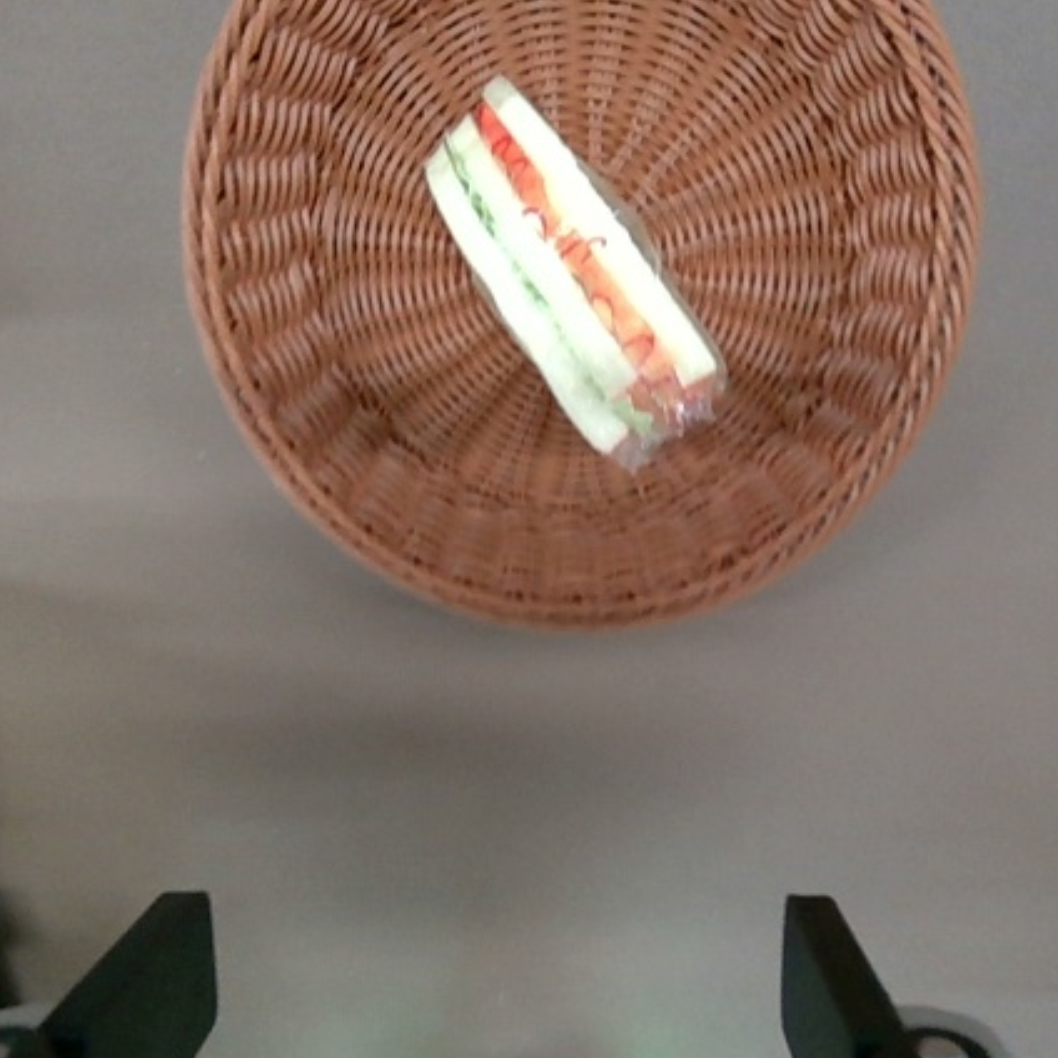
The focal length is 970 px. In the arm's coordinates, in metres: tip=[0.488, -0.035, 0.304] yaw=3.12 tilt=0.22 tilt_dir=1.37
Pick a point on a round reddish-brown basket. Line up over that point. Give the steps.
Round reddish-brown basket: pixel (348, 460)
Going straight down, the gripper lands at: (572, 470)
Error right in the picture ≈ -0.094 m
Error up in the picture ≈ 0.009 m
Picture right, in the arm's axes = (cos(yaw), sin(yaw)) = (cos(3.12), sin(3.12)) = (-1.000, 0.022)
Picture up, in the arm's axes = (-sin(yaw), cos(yaw)) = (-0.022, -1.000)
Move = error right × picture right + error up × picture up = -0.094 × (-1.000, 0.022) + 0.009 × (-0.022, -1.000) = (0.094, -0.011) m
Goal = tip + move = (0.488, -0.035) + (0.094, -0.011) = (0.582, -0.046) m
Length of the move = √(0.094² + (-0.011)²) = 0.095 m
Already lined up (within 0.02 m)? 0.095 ≥ 0.02, so no
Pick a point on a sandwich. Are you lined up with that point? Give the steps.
Sandwich: pixel (572, 270)
Going straight down, the gripper lands at: (572, 470)
Error right in the picture ≈ 0.004 m
Error up in the picture ≈ 0.089 m
Picture right, in the arm's axes = (cos(yaw), sin(yaw)) = (cos(3.12), sin(3.12)) = (-1.000, 0.022)
Picture up, in the arm's axes = (-sin(yaw), cos(yaw)) = (-0.022, -1.000)
Move = error right × picture right + error up × picture up = 0.004 × (-1.000, 0.022) + 0.089 × (-0.022, -1.000) = (-0.006, -0.089) m
Goal = tip + move = (0.488, -0.035) + (-0.006, -0.089) = (0.482, -0.124) m
Length of the move = √((-0.006)² + (-0.089)²) = 0.089 m
Lined up (within 0.02 m)? 0.089 ≥ 0.02, so no
